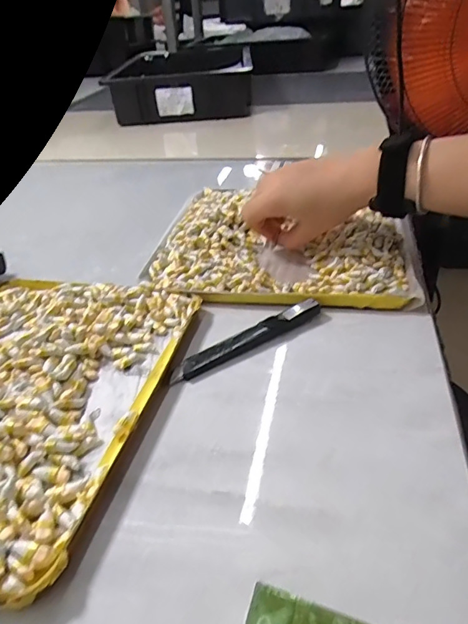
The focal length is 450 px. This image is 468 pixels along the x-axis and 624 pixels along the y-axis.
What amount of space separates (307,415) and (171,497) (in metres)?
0.09

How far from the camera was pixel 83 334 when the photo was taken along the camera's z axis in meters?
0.33

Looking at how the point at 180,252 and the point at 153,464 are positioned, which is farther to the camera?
the point at 180,252

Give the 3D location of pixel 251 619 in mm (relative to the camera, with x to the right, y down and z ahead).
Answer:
(7, 127, 186)

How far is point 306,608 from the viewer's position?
0.617ft

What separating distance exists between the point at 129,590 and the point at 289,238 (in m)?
0.31

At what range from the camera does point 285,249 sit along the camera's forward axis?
443mm

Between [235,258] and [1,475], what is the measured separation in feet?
0.84

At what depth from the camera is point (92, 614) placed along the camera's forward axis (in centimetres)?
19.5

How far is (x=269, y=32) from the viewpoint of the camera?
1.23m

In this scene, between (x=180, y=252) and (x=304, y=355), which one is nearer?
(x=304, y=355)

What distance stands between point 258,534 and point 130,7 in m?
2.23

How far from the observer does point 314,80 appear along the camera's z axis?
118.3 cm

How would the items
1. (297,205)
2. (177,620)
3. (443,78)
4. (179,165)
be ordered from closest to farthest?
(177,620)
(297,205)
(443,78)
(179,165)

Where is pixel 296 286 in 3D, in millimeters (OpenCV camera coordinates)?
(53, -22, 385)

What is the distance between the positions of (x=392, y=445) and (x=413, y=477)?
2.2 cm

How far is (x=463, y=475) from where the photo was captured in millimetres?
235

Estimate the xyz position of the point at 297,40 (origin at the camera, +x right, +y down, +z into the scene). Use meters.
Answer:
(0.177, -0.750, 1.239)

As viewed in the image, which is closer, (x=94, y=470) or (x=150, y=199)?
(x=94, y=470)

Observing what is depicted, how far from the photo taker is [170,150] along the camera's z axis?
3.109 feet

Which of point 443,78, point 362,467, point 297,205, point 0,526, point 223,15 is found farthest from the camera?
point 223,15

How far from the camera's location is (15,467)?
24.7 centimetres

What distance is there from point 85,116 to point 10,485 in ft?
3.58
